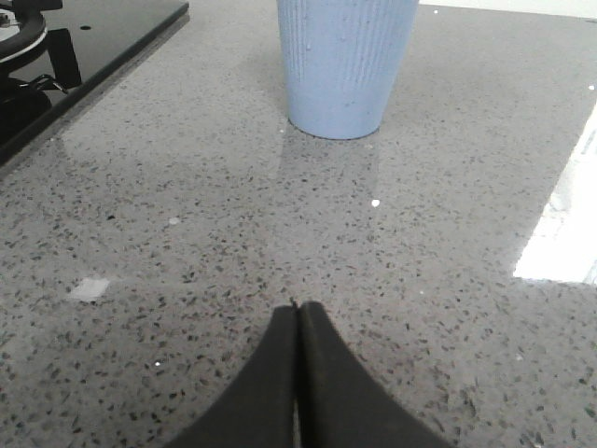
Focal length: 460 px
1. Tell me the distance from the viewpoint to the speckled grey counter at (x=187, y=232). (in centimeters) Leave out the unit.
18.7
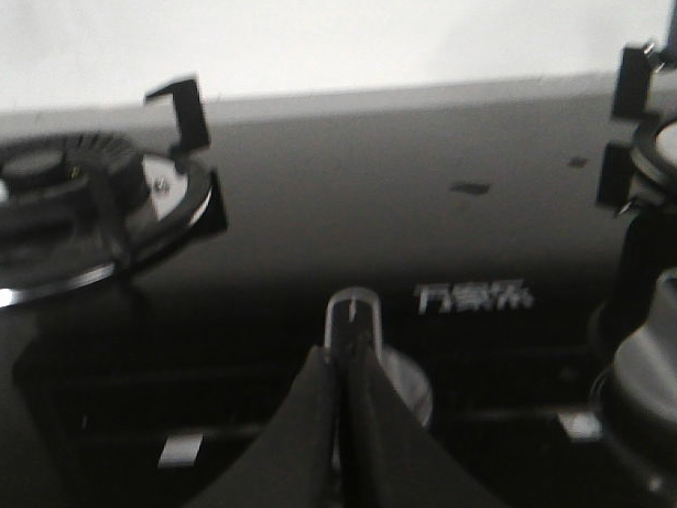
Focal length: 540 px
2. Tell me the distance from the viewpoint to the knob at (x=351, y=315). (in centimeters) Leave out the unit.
16.4
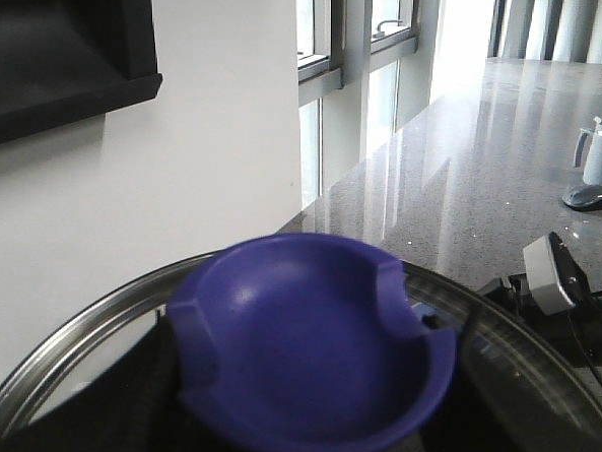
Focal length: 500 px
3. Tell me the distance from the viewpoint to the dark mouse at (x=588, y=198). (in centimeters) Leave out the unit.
90.9
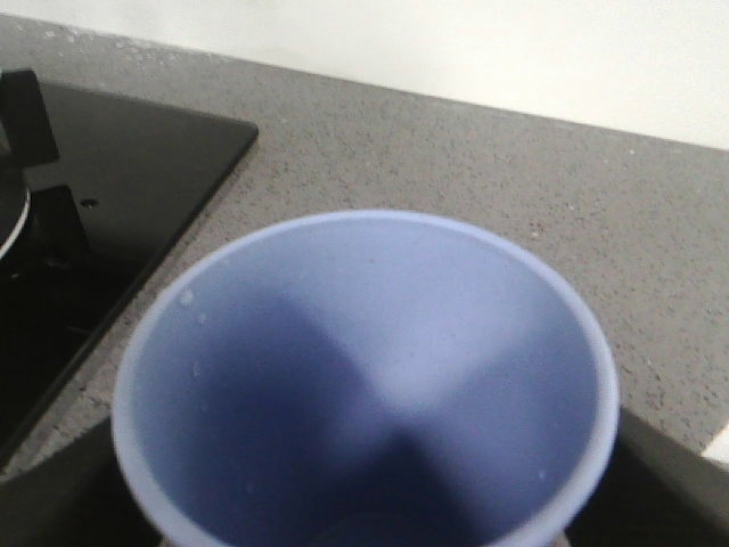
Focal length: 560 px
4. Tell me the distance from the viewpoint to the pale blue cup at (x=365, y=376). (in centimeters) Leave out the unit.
12.8
